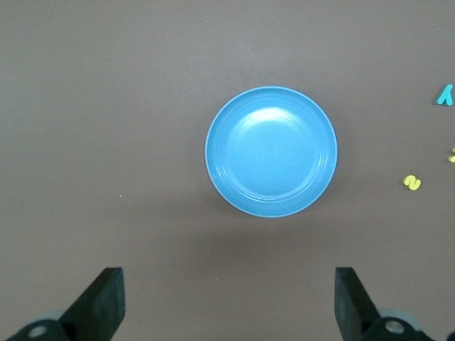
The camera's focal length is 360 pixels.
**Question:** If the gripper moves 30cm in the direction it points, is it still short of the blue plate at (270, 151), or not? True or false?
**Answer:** true

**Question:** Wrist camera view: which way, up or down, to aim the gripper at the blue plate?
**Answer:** up

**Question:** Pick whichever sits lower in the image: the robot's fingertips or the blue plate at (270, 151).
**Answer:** the robot's fingertips

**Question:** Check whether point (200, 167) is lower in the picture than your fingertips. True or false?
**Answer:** false

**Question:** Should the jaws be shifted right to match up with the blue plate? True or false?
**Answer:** true

